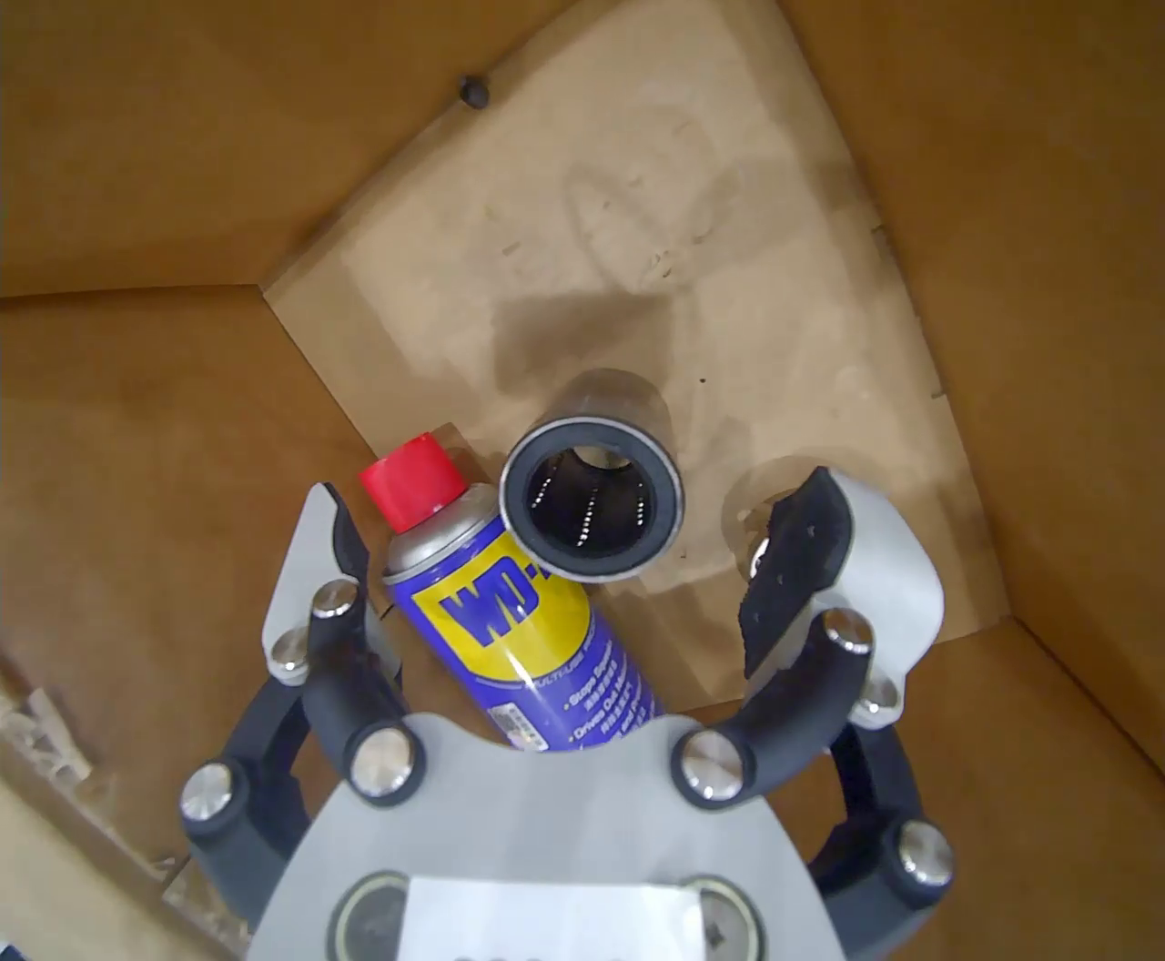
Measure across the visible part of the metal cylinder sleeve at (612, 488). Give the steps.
Physical span ≈ 4.9 cm
Edges: (535, 423), (673, 540)
Span in pixels = √((673 - 535)² + (540 - 423)²) = 181 px
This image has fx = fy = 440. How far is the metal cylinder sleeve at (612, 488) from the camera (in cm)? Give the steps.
Depth = focal length · physical span / span in pixels = 440 · 4.9 / 181 = 11.9 cm
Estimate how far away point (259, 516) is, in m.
0.144
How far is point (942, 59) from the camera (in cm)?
8.0
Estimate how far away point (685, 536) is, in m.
0.192
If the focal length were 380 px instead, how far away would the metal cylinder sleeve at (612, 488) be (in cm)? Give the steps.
Depth = focal length · physical span / span in pixels = 380 · 4.9 / 181 = 10.3 cm
